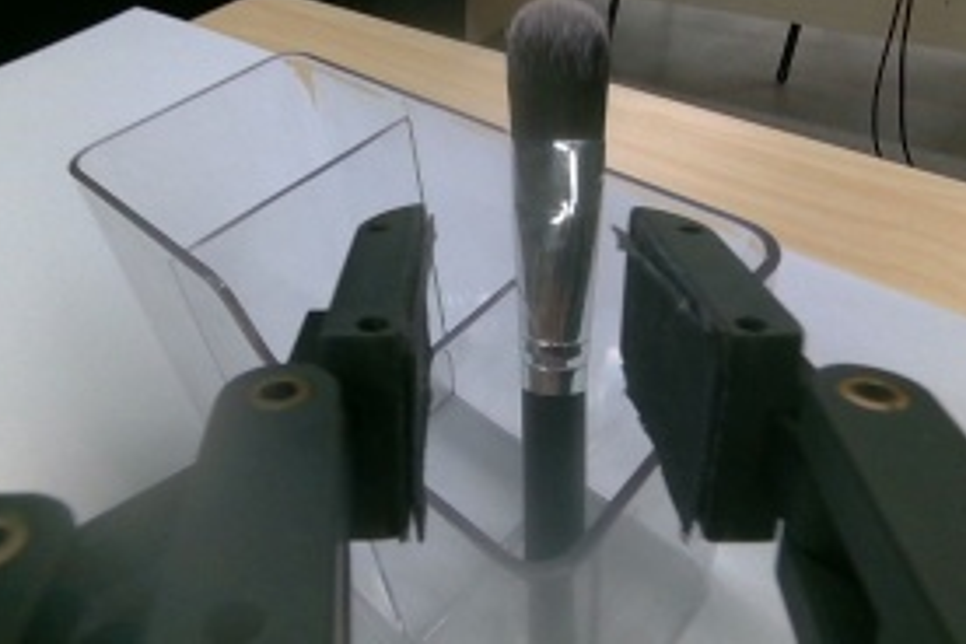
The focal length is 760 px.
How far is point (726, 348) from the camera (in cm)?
7.3
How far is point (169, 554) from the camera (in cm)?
5.2
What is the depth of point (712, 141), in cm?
35.2
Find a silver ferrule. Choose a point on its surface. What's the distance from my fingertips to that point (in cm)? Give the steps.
Where the fingertips would meet: at (521, 266), depth: about 11.2 cm
Silver ferrule: at (558, 166), depth: about 12.8 cm
Forward = object depth - fingertip depth = 12.8 - 11.2 = 1.6 cm
Right of the fingertips: about 0.8 cm
Down from the fingertips: about -1.6 cm
Total distance = sqrt(forward^2 + right^2 + down^2) = sqrt(1.6^2 + 0.8^2 + (-1.6)^2) = 2.4 cm
